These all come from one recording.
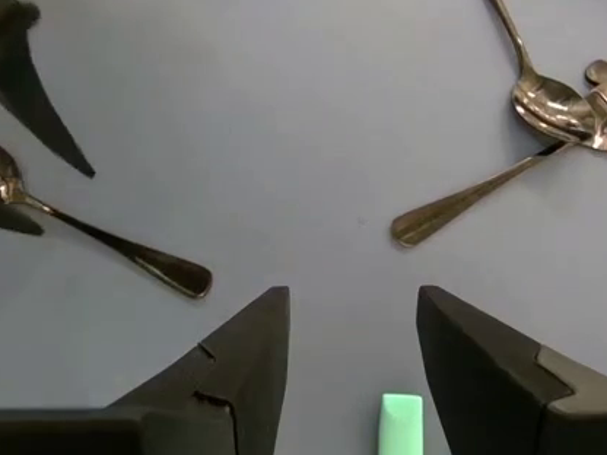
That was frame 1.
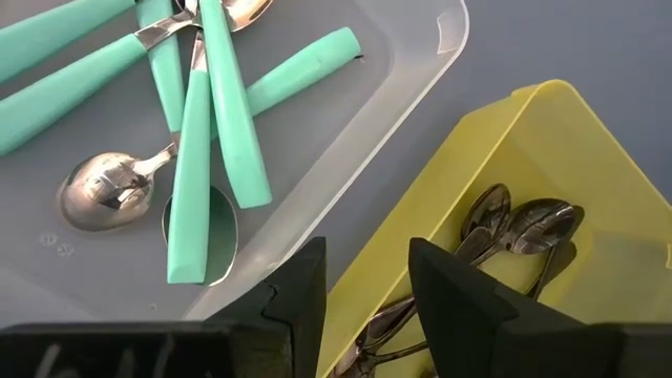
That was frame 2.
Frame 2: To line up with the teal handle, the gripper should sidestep left.
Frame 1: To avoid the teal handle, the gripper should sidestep left.
